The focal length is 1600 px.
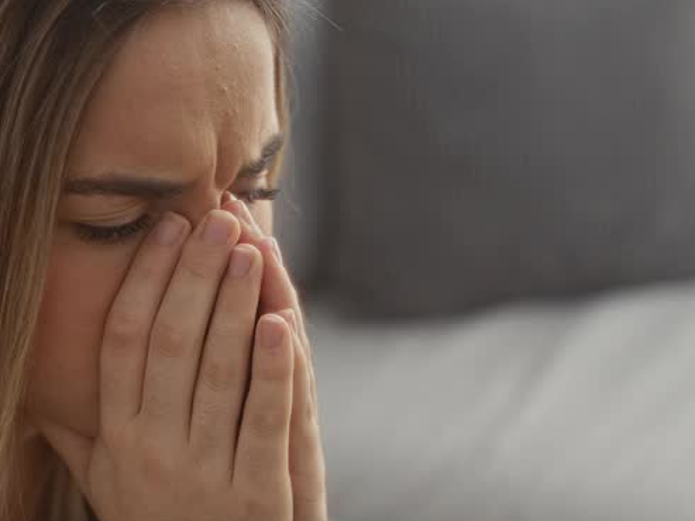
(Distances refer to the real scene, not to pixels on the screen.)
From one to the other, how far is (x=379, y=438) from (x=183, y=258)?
0.89 meters

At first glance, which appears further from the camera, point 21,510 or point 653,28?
point 653,28

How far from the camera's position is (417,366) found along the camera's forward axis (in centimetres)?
181

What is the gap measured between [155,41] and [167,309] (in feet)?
0.44

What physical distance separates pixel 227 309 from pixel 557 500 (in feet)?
2.71

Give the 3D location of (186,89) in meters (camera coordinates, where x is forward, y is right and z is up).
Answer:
(0.80, -0.08, 0.08)

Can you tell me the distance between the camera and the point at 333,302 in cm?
198

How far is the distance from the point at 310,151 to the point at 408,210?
161 millimetres

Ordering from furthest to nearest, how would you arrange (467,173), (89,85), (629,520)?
1. (467,173)
2. (629,520)
3. (89,85)

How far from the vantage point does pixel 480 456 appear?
1641mm

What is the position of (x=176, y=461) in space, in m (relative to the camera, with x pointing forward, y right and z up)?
(0.84, -0.09, -0.11)

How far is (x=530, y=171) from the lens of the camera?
6.15 feet

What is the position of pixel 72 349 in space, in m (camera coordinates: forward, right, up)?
(0.84, -0.15, -0.05)

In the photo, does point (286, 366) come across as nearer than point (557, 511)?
Yes

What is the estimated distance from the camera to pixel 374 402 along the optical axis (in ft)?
5.69

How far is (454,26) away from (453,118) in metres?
0.11

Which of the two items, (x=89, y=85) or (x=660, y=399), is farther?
(x=660, y=399)

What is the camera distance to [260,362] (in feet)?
2.71

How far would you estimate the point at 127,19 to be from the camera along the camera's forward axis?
0.77 meters

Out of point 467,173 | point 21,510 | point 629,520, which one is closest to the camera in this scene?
point 21,510

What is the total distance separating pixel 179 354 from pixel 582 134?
114cm

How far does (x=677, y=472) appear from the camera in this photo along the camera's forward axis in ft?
5.20

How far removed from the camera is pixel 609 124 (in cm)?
191
